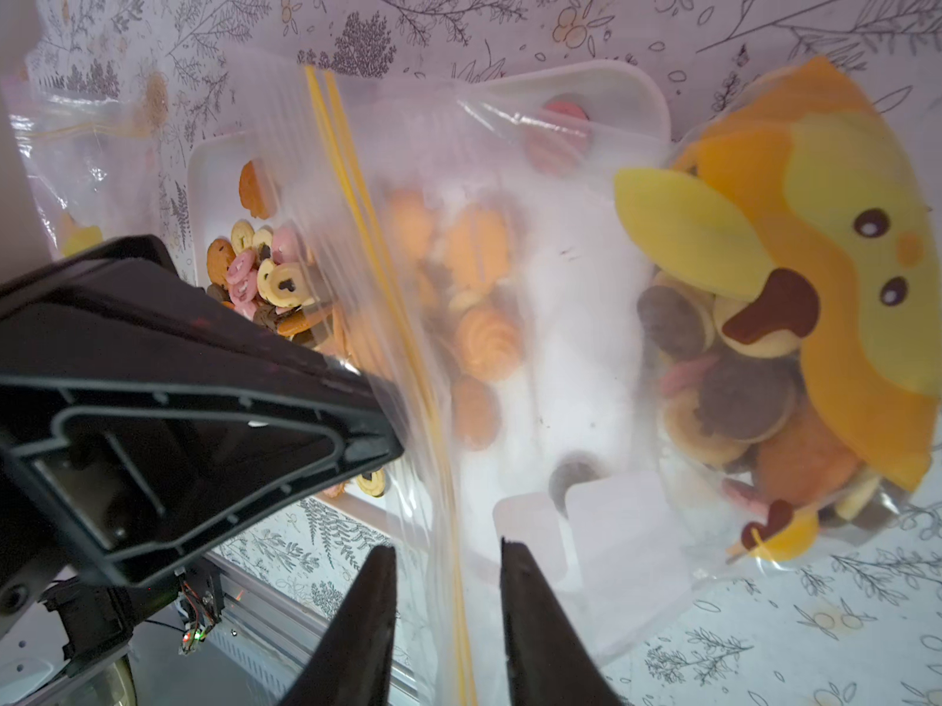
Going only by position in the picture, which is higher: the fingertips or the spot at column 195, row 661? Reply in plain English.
In the picture, the fingertips appear higher than the spot at column 195, row 661.

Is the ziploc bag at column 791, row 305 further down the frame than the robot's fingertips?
No.

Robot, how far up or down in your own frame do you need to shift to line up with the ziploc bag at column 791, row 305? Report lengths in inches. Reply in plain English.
1.9 inches up in the wrist view.

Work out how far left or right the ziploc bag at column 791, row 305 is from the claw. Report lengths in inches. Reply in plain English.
3.8 inches to the right or so.

